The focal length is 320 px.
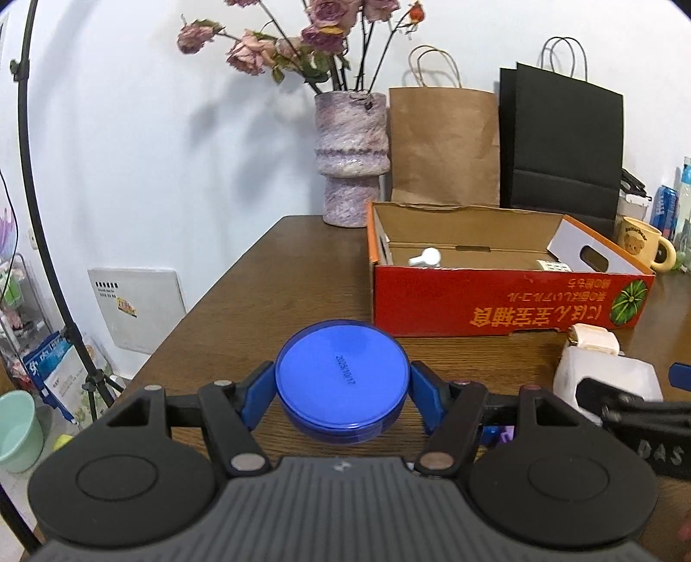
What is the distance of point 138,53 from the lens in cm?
51.7

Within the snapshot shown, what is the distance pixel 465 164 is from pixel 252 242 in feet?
1.62

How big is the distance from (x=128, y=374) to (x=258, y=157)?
1031 millimetres

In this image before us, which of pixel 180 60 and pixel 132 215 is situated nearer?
pixel 180 60

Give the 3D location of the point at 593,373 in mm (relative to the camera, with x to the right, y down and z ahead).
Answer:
(168, 57, 163)

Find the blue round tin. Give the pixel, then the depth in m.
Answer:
(341, 381), 0.137 m

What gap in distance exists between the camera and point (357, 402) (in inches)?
5.05

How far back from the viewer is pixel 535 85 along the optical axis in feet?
1.30

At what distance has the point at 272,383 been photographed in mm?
134

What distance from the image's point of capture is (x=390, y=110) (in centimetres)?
52.6

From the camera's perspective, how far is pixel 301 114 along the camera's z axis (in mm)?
580

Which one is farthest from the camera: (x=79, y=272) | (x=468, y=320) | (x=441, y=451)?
(x=79, y=272)

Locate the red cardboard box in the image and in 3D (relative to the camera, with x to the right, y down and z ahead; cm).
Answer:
(497, 303), at (13.1, 1.2, 25.4)

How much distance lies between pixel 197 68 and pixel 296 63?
0.30 meters

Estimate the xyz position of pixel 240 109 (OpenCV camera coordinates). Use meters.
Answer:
(-0.221, -0.381, 0.586)

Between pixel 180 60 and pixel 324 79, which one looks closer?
pixel 324 79

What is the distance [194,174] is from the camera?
2.183ft

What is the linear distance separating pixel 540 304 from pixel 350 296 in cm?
19.6

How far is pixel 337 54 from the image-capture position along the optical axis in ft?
1.26
